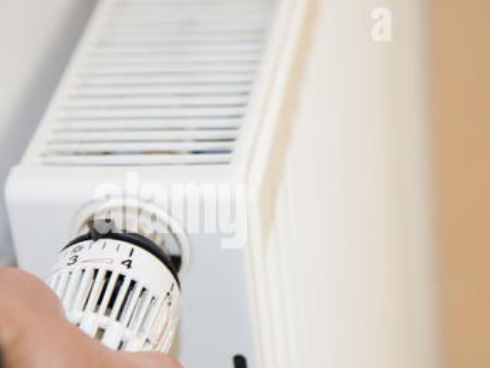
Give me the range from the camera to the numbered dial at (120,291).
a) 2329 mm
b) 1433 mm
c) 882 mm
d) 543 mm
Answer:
d
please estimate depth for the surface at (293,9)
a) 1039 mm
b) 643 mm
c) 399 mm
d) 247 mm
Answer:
b
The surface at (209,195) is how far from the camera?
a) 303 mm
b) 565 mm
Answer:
b
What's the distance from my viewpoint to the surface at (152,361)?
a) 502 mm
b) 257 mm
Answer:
a
